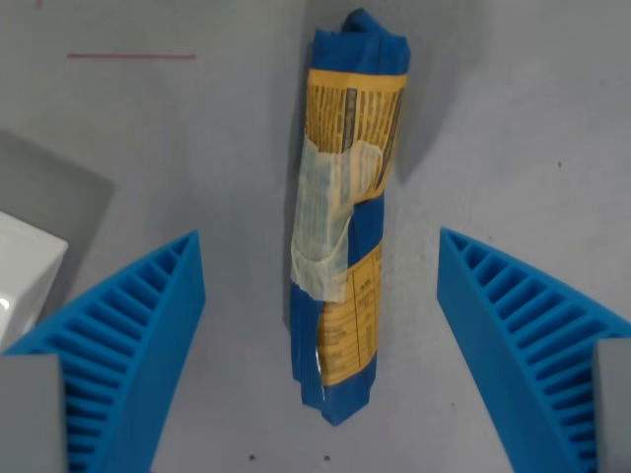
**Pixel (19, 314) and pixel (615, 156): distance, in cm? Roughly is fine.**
Somewhere around 23 cm.

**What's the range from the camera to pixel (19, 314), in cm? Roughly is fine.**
It's 21 cm away.

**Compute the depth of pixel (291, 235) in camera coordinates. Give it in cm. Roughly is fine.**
24 cm.

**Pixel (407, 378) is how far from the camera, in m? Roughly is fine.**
0.27 m.

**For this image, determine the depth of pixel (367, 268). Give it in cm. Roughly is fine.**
The depth is 22 cm.

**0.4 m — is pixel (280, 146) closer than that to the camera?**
yes

